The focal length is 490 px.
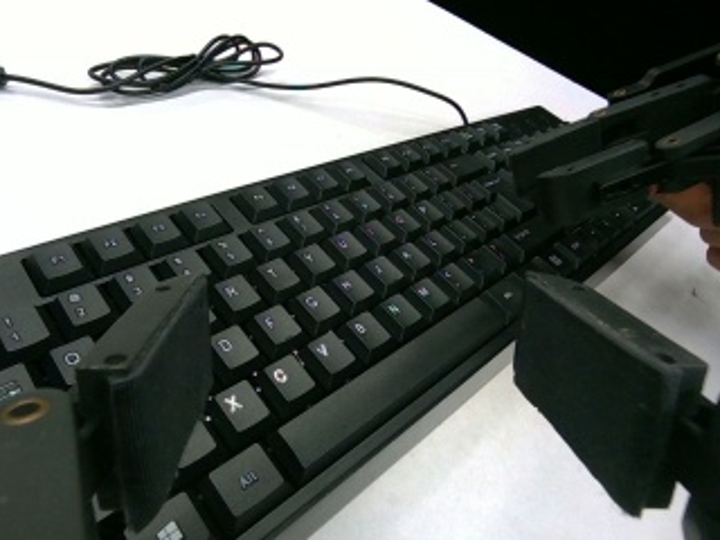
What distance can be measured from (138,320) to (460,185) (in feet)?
0.764

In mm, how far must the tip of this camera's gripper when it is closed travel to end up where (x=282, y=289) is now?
77

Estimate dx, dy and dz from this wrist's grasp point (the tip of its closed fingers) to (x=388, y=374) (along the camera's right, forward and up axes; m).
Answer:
(0.008, 0.061, -0.030)

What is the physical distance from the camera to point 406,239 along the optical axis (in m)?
0.231

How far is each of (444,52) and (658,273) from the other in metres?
0.299

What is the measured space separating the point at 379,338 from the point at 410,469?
0.047 meters

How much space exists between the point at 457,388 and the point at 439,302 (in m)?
0.037

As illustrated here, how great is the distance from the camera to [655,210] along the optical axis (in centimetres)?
33.9

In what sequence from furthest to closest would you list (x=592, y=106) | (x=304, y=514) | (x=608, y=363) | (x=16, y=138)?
(x=592, y=106) → (x=16, y=138) → (x=304, y=514) → (x=608, y=363)

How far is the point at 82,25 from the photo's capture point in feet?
1.084

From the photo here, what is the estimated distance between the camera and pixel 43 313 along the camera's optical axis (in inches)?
5.86

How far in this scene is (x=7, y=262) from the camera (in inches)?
6.23

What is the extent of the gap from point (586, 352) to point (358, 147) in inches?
10.09

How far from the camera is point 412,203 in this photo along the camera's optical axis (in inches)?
9.79

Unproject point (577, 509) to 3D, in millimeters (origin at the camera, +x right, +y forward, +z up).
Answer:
(78, 181, -86)

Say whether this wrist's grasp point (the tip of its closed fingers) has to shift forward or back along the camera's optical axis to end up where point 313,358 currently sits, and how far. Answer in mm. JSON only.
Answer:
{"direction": "forward", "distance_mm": 55}

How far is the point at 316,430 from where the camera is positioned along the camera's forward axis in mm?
152

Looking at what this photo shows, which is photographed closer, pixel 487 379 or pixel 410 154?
pixel 487 379

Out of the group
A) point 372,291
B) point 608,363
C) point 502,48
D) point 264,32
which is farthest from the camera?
point 502,48

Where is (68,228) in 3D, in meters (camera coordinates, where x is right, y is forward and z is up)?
(-0.125, 0.201, 0.018)

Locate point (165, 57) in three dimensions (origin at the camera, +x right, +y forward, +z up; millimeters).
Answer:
(-124, 301, 135)

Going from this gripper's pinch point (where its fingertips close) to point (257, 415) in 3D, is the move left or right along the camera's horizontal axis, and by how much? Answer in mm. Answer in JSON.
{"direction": "left", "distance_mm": 33}

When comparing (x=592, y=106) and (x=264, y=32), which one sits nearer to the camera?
(x=264, y=32)

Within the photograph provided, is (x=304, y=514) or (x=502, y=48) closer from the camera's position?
(x=304, y=514)

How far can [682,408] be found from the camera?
68mm

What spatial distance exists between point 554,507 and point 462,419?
0.042 meters

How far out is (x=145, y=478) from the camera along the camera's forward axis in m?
0.069
